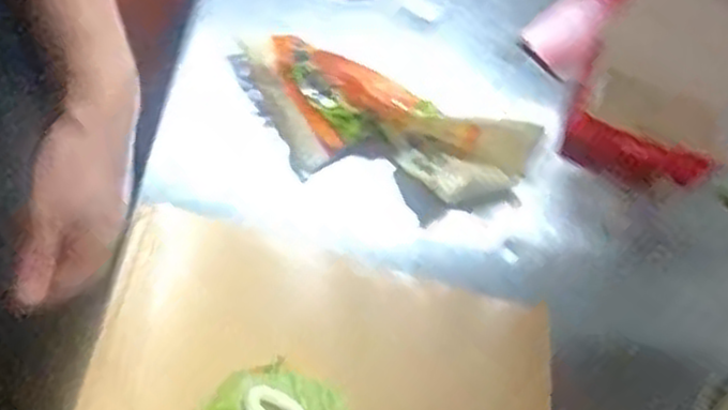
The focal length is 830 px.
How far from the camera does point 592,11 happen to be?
0.736 meters

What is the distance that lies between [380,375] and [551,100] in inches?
10.89

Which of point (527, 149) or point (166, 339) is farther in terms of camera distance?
point (527, 149)

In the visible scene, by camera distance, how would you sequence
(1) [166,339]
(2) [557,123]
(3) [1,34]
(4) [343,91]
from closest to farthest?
1. (3) [1,34]
2. (1) [166,339]
3. (4) [343,91]
4. (2) [557,123]

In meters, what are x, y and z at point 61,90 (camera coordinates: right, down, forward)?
(-0.190, -0.072, 0.512)

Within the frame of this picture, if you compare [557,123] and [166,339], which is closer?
[166,339]

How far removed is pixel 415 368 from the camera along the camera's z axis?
61.8cm

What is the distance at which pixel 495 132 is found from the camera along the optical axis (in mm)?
644

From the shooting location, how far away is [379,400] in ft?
2.011

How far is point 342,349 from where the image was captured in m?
0.629

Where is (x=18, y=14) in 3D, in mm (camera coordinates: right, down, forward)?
(-212, -117, 497)

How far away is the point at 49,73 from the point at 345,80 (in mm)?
226

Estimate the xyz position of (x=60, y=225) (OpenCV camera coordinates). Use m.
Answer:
(-0.196, 0.013, 0.525)

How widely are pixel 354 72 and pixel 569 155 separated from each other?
20.6cm

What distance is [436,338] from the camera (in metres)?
0.622

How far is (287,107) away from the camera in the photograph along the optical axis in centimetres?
64.4

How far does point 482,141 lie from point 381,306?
0.149 metres

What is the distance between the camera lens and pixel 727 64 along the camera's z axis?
0.694 m

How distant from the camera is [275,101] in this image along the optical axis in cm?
64.7

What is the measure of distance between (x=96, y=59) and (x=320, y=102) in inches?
7.32

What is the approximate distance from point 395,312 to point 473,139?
14.6 cm

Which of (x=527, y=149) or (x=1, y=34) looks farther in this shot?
(x=527, y=149)

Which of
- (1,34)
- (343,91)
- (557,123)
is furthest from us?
(557,123)
